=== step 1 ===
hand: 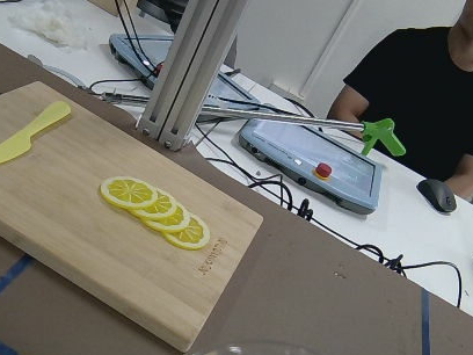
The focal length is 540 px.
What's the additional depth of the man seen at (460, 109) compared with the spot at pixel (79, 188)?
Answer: 41.4 inches.
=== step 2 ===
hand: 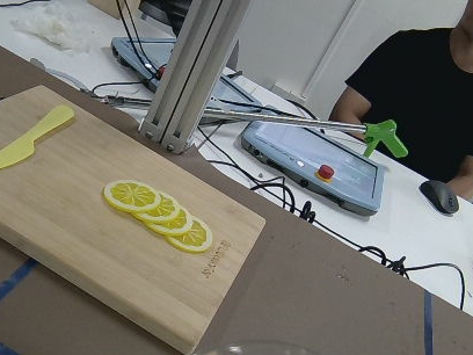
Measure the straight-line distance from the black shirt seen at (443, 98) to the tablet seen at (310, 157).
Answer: Roughly 27.8 inches in a straight line.
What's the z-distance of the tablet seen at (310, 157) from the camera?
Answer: Estimated at 42.6 inches.
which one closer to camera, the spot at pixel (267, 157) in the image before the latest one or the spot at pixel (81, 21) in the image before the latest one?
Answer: The spot at pixel (267, 157) in the image before the latest one is nearer the lens.
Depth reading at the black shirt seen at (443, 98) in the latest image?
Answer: 62.8 inches or so.
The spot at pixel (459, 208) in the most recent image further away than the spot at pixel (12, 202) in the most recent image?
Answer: yes
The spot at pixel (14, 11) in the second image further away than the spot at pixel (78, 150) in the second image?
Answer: yes
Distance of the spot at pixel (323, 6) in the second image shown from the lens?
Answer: About 96.2 inches.
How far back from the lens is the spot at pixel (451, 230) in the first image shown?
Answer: 46.1 inches, roughly.
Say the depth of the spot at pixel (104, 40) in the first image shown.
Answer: I'd estimate 46.0 inches.
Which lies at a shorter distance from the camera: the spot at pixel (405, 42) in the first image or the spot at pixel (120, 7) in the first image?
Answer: The spot at pixel (120, 7) in the first image is nearer the lens.
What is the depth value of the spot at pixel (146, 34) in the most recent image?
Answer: I'd estimate 52.2 inches.
